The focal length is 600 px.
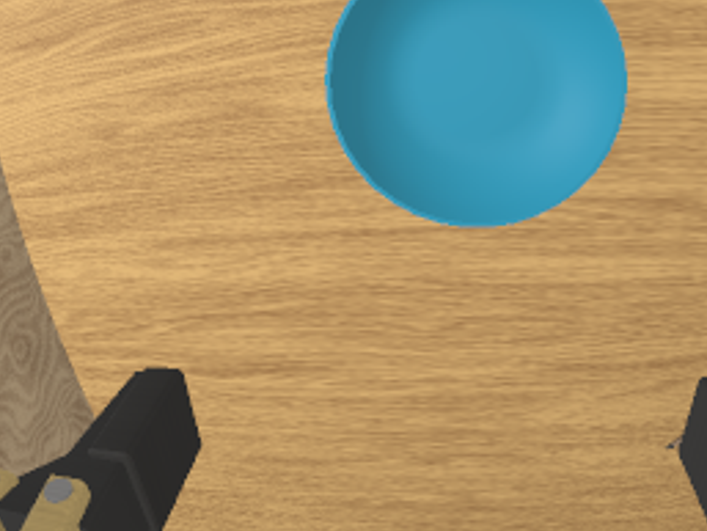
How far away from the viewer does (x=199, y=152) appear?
392 mm

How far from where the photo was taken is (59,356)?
0.68m

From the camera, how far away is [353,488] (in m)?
0.51

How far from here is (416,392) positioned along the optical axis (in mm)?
445

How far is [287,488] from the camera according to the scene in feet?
1.72

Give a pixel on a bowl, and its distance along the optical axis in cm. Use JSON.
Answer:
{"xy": [477, 81], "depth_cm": 33.2}

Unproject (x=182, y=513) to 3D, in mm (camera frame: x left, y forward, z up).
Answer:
(184, 576, -252)

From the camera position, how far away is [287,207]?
39.7 cm

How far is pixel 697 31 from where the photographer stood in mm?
292

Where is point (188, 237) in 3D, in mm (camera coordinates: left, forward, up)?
(119, 423, 20)

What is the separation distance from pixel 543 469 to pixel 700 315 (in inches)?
7.19

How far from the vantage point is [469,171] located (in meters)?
0.35
